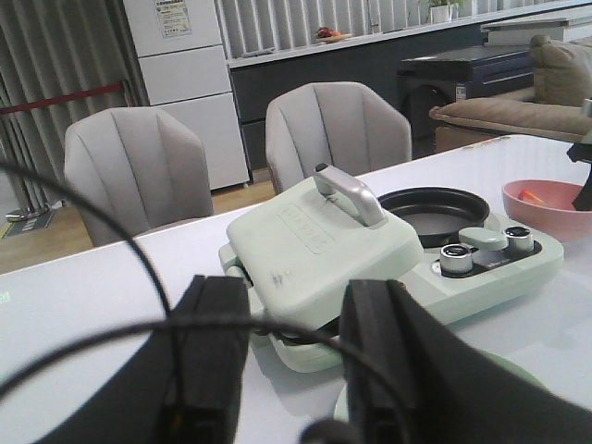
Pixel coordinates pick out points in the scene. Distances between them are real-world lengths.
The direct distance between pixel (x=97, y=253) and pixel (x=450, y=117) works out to 1.504 m.
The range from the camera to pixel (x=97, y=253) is 0.847 m.
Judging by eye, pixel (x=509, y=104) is 1.697 m from the camera.
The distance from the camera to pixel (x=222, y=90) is 3.212 m.
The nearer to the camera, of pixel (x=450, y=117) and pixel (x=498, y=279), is pixel (x=498, y=279).
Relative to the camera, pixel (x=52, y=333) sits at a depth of 0.620 m.
